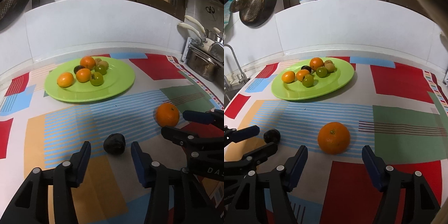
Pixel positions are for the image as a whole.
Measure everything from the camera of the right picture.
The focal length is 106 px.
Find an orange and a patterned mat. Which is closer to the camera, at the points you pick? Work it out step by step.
Orange: at (333, 137), depth: about 11.9 cm
Patterned mat: at (402, 82), depth: about 23.9 cm
Compare the depths: 11.9 < 23.9
Closer: orange
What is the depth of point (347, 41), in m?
0.294
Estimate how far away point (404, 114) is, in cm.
17.3
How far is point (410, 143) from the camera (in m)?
0.135
